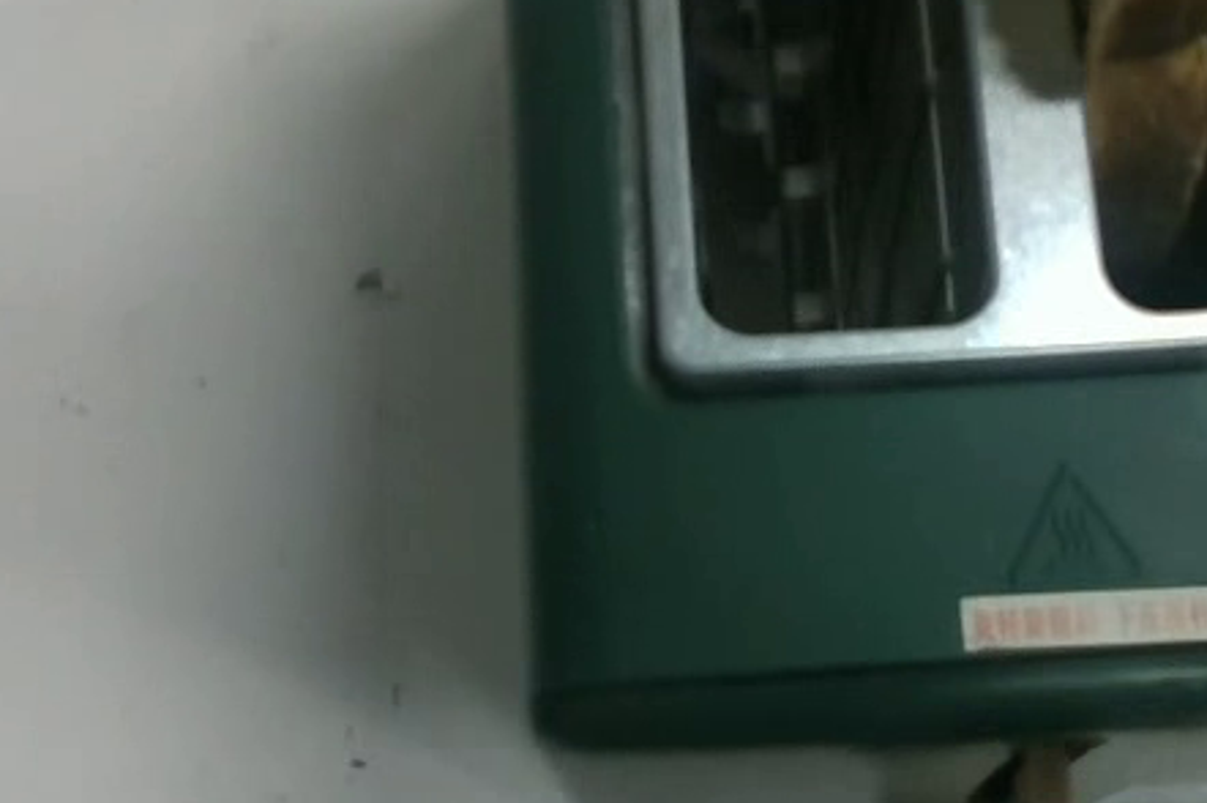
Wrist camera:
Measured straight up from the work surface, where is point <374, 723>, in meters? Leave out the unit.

0.000

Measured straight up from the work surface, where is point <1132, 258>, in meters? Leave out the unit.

0.147

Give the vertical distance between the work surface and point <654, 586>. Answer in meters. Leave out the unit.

0.165

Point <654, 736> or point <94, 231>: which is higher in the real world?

point <654, 736>

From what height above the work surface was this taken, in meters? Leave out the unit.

0.350

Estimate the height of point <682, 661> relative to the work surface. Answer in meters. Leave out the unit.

0.164

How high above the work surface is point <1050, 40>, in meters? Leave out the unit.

0.164

